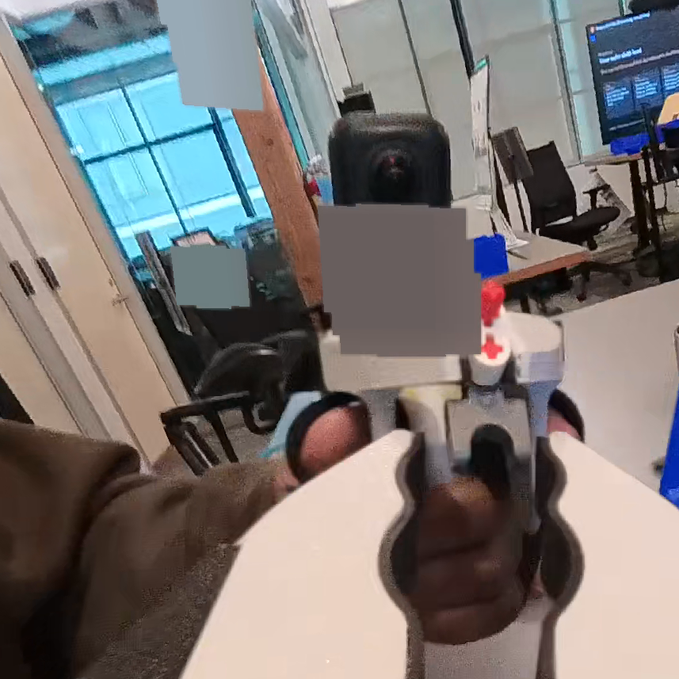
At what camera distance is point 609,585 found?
0.077 metres

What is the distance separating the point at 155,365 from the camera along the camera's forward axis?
4.651m

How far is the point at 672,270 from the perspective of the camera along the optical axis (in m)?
4.220

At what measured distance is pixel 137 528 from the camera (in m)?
0.347

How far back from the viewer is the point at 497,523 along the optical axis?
0.196 metres

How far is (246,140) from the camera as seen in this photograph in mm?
3188

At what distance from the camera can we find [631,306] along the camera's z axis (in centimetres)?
79.3

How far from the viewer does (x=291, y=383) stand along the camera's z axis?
20.5 centimetres
